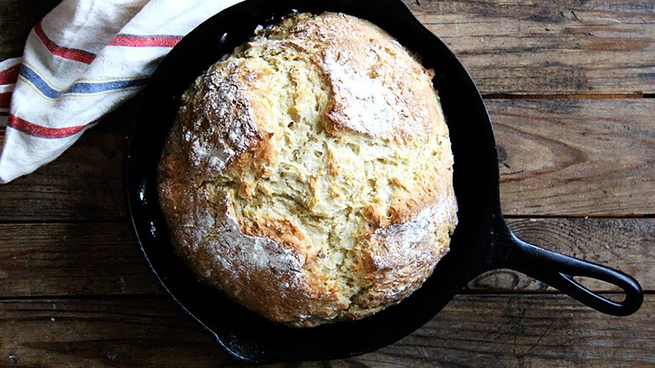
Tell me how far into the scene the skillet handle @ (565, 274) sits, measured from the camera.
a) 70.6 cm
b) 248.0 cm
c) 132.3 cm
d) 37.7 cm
a
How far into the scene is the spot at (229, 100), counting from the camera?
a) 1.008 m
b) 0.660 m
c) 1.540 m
b
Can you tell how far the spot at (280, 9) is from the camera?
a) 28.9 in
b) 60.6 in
a
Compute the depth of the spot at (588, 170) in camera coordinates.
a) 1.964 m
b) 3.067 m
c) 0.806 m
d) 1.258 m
c
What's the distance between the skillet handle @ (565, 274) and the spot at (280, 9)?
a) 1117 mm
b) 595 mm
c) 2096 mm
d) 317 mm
d
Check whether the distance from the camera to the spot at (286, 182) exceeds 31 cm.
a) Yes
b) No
a
